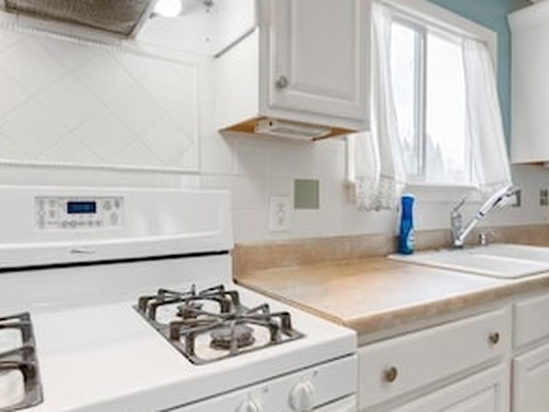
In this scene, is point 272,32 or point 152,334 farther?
point 272,32

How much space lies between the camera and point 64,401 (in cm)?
65

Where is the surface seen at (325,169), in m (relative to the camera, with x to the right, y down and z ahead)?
(0.20, -0.14, 1.68)

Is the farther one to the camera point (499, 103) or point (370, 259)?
point (499, 103)

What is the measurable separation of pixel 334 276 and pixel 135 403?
0.86 m

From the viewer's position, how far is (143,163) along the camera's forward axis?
1352 millimetres

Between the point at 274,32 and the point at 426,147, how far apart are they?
1.11 metres

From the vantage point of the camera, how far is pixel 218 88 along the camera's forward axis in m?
1.43

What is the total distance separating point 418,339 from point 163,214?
0.74 m

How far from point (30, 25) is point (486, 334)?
4.58ft

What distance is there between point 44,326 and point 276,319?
466 mm

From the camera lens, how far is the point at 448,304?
1.07 m

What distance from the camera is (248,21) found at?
1.21 m

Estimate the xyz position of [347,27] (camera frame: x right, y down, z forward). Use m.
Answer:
(0.23, -0.53, 1.33)

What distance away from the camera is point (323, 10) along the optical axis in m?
1.28

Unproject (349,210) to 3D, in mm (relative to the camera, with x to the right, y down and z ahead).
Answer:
(305, 15, 1740)

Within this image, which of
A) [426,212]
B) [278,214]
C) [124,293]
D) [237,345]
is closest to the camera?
[237,345]

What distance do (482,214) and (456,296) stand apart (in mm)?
982

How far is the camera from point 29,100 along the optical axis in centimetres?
122

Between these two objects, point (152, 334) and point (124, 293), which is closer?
point (152, 334)

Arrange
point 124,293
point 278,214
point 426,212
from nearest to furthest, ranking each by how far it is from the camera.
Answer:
point 124,293 → point 278,214 → point 426,212

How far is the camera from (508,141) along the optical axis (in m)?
2.37

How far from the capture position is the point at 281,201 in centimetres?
158
